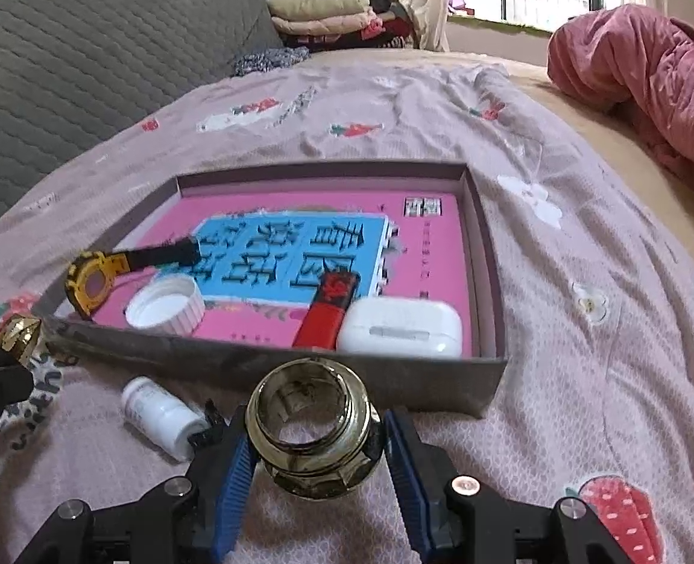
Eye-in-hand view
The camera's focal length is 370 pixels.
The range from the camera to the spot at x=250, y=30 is 1.313 m.
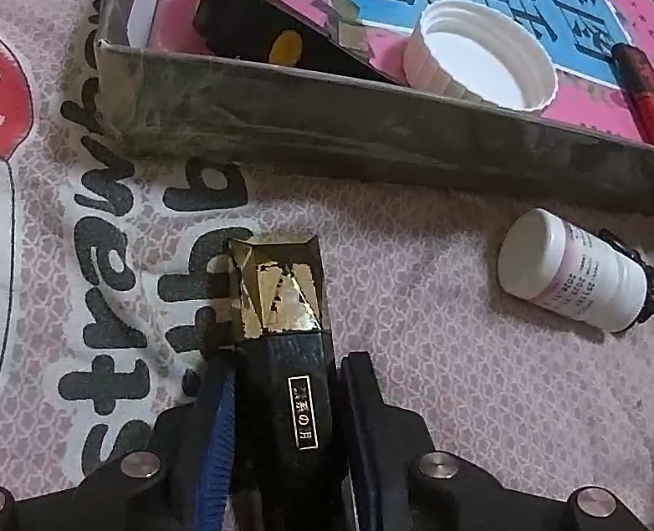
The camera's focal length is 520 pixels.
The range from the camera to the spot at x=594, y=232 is 0.168 m.
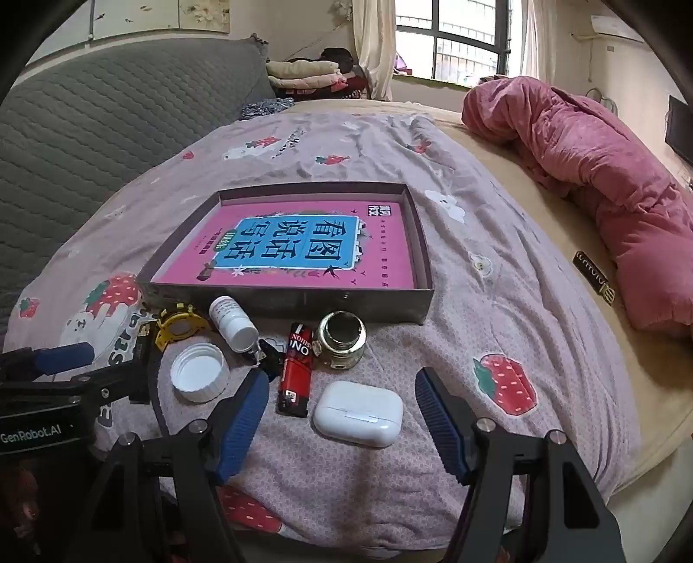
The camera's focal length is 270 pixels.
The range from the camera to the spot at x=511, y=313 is 0.232 m.
